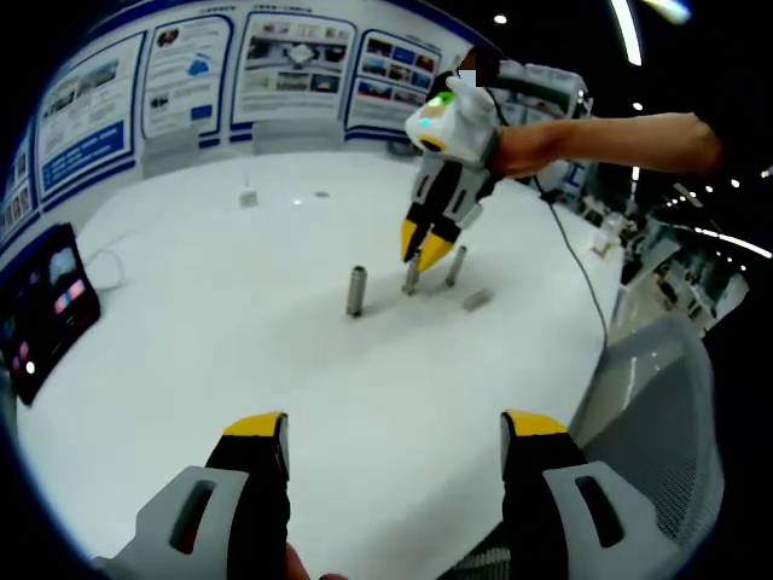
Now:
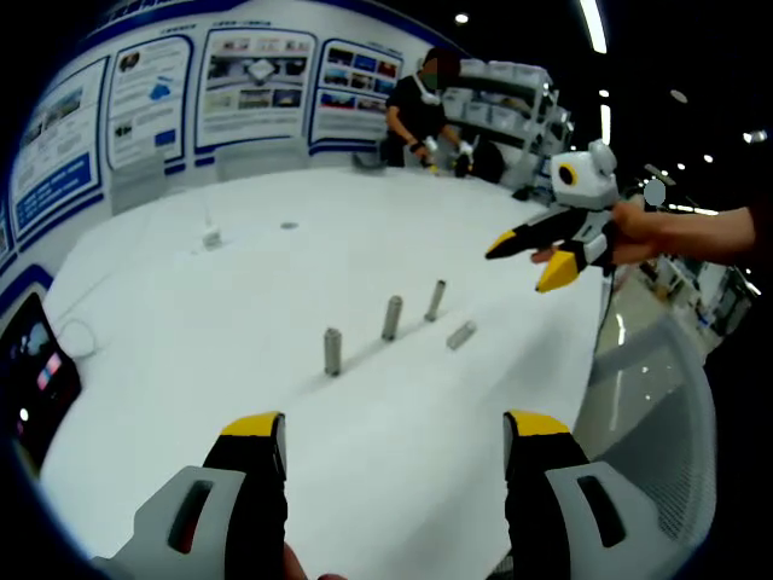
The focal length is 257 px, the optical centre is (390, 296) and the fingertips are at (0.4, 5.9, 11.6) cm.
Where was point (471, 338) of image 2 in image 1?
[487, 303]
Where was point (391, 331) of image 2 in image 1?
[412, 286]
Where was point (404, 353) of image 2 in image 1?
[422, 309]
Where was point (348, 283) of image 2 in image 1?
[374, 245]
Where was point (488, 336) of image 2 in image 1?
[503, 303]
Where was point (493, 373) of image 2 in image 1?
[506, 342]
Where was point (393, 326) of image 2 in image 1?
[413, 281]
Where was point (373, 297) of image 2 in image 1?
[396, 259]
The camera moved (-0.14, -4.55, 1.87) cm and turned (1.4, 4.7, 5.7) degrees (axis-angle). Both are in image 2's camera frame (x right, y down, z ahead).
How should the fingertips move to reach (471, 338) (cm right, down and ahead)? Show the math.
In image 1: (487, 303)
Lens distortion: small
Without the rotation = (487, 303) rotated by (-1.4, -4.7, -5.7) degrees = (464, 301)
Shift in y = 301 − 338 = -37 px
Pixels from centre = 301 − 296 = 5 px
Depth = (focal length × move down − pixels from centre × move ahead) / shift = (257 × (-4.55) − 5 × 1.87) / (-37) = (-1169.35 − 9.35) / (-37) = -1178.7 / (-37) = 31.9 cm
Right of the camera ≈ 10.5 cm
Down from the camera ≈ 5.5 cm
Offset = (right, down, depth) − fingertips = (10.5, 5.5, 31.9) − (0.4, 5.9, 11.6) = (10.1, -0.4, 20.3) cm
Between the fingers? no
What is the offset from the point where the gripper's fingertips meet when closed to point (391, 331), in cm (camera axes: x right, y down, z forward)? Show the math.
In image 1: (412, 286)
Lens distortion: small
Without the rotation = (412, 286) rotated by (-1.4, -4.7, -5.7) degrees = (390, 291)
Shift in y = 291 − 331 = -40 px
Pixels from centre = 291 − 296 = -5 px
Depth = (focal length × move down − pixels from centre × move ahead) / shift = (257 × (-4.55) − (-5) × 1.87) / (-40) = (-1169.35 − (-9.35)) / (-40) = -1160 / (-40) = 29.0 cm
Right of the camera = (x − centre x) × depth / focal length = (391 − 390) × 29.0 / 257 = 0.1 cm
Down from the camera = (y − centre y) × depth / focal length = (331 − 296) × 29.0 / 257 = 3.9 cm
Offset = (right, down, depth) − fingertips = (0.1, 3.9, 29.0) − (0.4, 5.9, 11.6) = (-0.3, -2.0, 17.4) cm
Between the fingers? no
